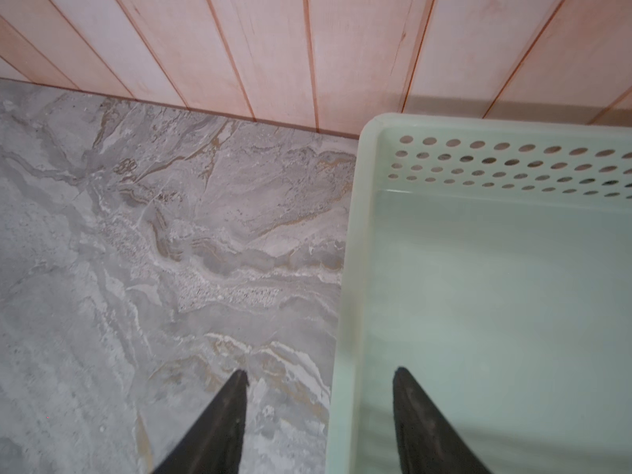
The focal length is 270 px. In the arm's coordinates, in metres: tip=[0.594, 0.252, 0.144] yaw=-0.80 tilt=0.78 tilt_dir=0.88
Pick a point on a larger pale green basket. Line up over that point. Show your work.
Larger pale green basket: pixel (531, 272)
Going straight down, the gripper lands at: (334, 350)
Offset right in the picture ≈ 0.158 m
Offset up in the picture ≈ 0.053 m
Picture right, in the arm's axes = (cos(yaw), sin(yaw)) = (cos(-0.80), sin(-0.80)) = (0.697, -0.717)
Picture up, in the arm's axes = (-sin(yaw), cos(yaw)) = (0.717, 0.697)
Move = offset right × picture right + offset up × picture up = 0.158 × (0.697, -0.717) + 0.053 × (0.717, 0.697) = (0.148, -0.076) m
Target = tip + move = (0.594, 0.252) + (0.148, -0.076) = (0.742, 0.176) m
Distance to move = √(0.148² + (-0.076)²) = 0.166 m
Already lined up (within 0.02 m)? 0.166 ≥ 0.02, so no
